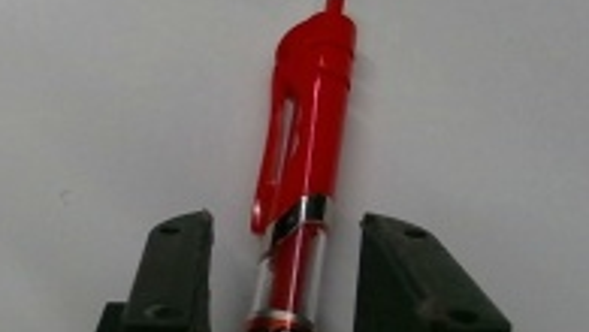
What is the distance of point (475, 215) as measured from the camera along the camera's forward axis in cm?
13.2

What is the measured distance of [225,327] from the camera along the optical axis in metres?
0.097

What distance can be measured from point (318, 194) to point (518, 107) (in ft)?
0.205

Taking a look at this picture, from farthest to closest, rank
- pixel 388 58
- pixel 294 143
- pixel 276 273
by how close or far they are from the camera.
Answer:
1. pixel 388 58
2. pixel 294 143
3. pixel 276 273

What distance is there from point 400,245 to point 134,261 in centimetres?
5.5

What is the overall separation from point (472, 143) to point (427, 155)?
0.010m

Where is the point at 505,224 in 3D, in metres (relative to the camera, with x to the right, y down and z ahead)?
(0.040, 0.012, 0.132)

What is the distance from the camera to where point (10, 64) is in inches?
5.52

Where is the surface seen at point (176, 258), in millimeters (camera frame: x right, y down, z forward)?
(-15, 12, 82)

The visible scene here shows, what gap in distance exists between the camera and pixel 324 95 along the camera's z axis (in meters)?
0.134

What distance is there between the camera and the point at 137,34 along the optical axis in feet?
0.485

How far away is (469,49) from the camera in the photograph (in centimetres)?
15.4

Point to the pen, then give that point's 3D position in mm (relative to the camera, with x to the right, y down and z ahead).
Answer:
(291,233), at (-1, 10, 99)

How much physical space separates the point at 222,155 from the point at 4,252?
46 millimetres

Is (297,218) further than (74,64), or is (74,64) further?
(74,64)

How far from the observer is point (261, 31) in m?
0.151

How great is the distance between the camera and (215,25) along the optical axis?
0.151 meters
